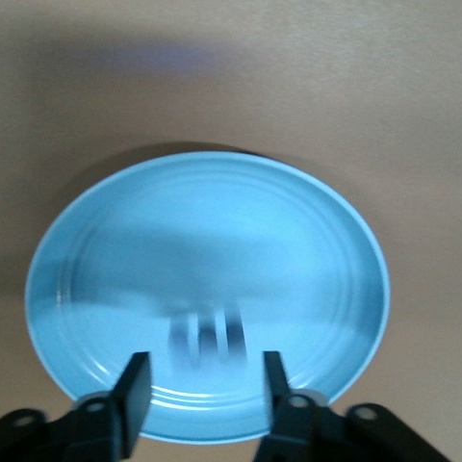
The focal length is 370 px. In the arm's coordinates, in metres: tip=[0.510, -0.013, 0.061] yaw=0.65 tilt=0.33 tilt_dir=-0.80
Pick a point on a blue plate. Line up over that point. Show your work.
Blue plate: pixel (204, 260)
Spot straight below the gripper: (206, 292)
Offset right in the image ≈ 0.000 m
Offset up in the image ≈ 0.021 m
Image right, in the arm's axes = (cos(yaw), sin(yaw)) = (cos(0.65), sin(0.65)) = (0.796, 0.605)
Image up, in the arm's axes = (-sin(yaw), cos(yaw)) = (-0.605, 0.796)
Move = offset right × image right + offset up × image up = 0.000 × (0.796, 0.605) + 0.021 × (-0.605, 0.796) = (-0.013, 0.017) m
Target = tip + move = (0.510, -0.013) + (-0.013, 0.017) = (0.497, 0.004) m
Length of the move = √((-0.013)² + 0.017²) = 0.021 m
Lined up to begin with (within 0.02 m)? 0.021 ≥ 0.02, so no
